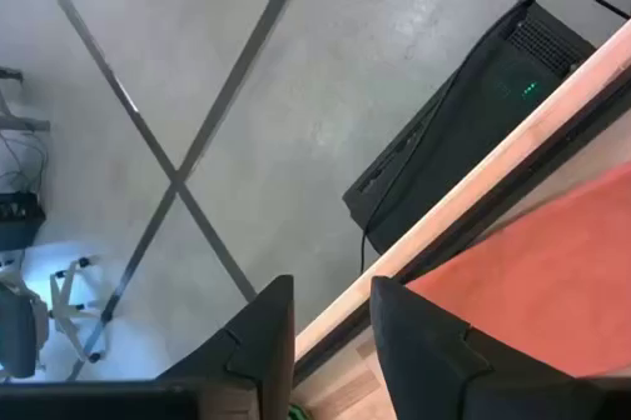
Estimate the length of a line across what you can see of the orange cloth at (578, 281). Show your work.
Actual size ≈ 12.2 cm
Edges: (540, 207), (621, 365)
Size in pixels = √((621 - 540)² + (365 - 207)²) = 178 px
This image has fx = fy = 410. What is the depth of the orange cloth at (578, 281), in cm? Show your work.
Distance = focal length · actual size / size in pixels = 410 · 12.2 / 178 = 28.1 cm
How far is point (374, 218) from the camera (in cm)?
109.6
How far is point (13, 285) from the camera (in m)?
2.323
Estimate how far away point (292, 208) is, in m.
1.574
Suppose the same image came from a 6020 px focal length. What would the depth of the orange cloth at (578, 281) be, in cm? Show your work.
Distance = focal length · actual size / size in pixels = 6020 · 12.2 / 178 = 412.6 cm
